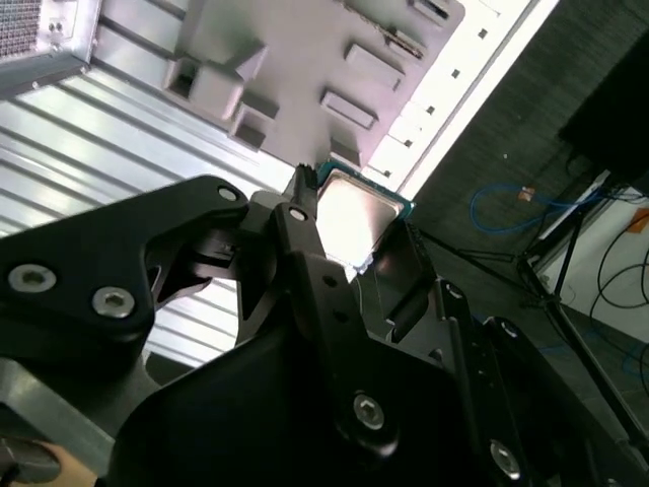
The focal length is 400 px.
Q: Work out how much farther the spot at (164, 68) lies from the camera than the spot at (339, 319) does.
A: approximately 31 cm
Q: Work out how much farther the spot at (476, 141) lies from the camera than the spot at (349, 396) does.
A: approximately 121 cm
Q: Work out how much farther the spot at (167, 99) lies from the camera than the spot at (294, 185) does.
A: approximately 27 cm
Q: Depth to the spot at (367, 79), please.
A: approximately 38 cm
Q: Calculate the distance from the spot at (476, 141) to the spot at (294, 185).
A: approximately 127 cm
